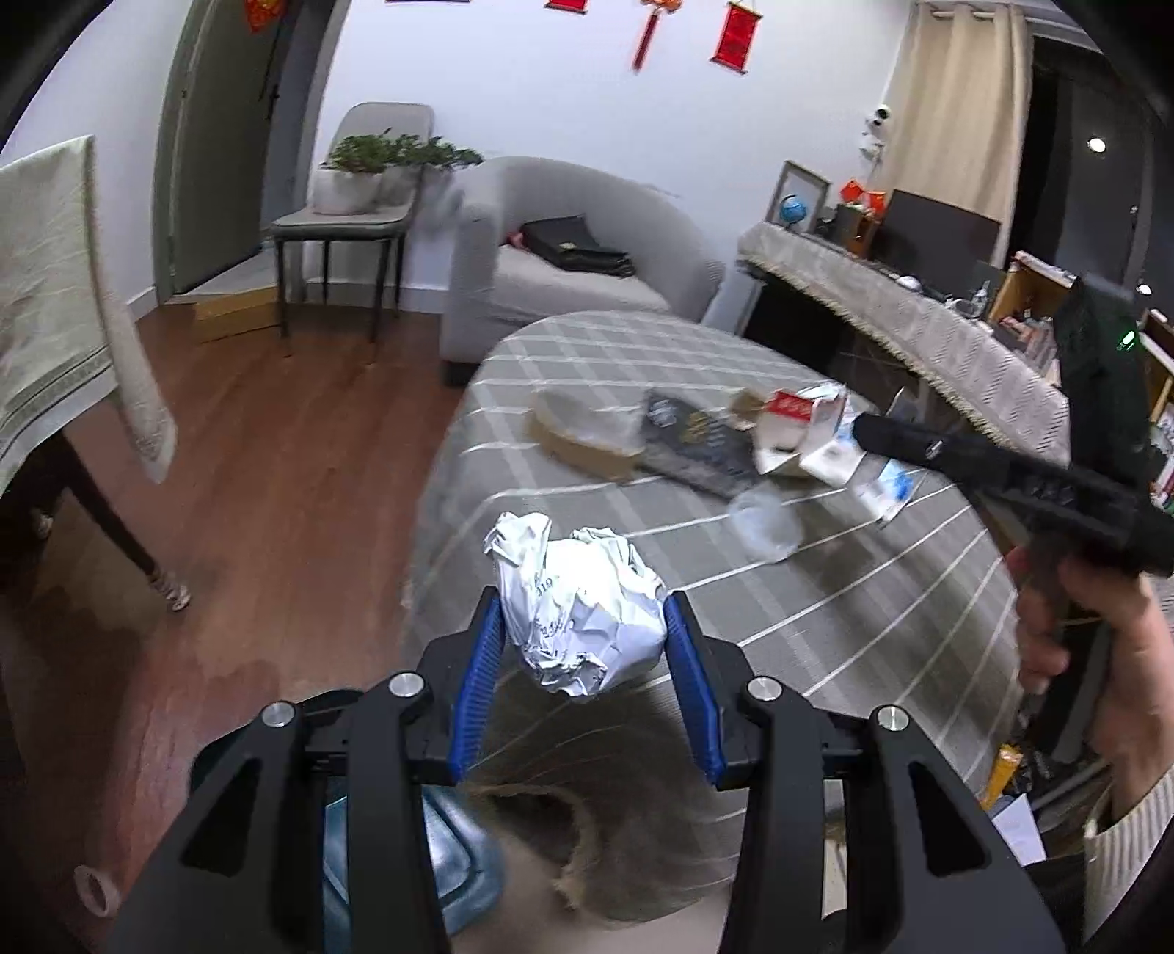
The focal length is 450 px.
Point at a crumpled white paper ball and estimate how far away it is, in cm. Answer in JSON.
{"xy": [580, 610], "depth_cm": 11.1}
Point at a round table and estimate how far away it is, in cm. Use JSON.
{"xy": [844, 624], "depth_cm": 18.3}
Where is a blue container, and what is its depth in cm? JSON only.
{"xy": [450, 861], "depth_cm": 39.4}
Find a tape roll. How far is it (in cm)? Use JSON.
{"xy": [580, 434], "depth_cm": 23.0}
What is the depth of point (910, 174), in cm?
112.0
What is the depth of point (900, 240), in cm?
122.2
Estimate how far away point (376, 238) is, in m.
1.003
